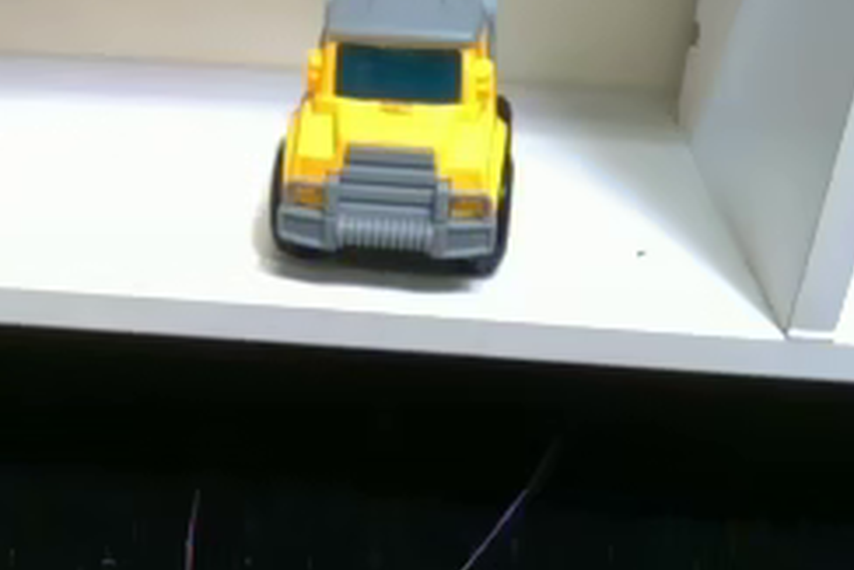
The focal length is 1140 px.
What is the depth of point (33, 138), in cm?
38.4
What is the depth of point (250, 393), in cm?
43.1
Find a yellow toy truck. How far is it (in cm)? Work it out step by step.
Position in the image: (393, 180)
Opposite edges: (306, 96), (508, 117)
Span in pixels = √((508 − 306)² + (117 − 96)²) = 203 px
Actual span ≈ 5.3 cm
Depth = focal length × actual span / span in pixels = 1140 × 5.3 / 203 = 29.8 cm
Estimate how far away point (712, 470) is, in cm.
40.5
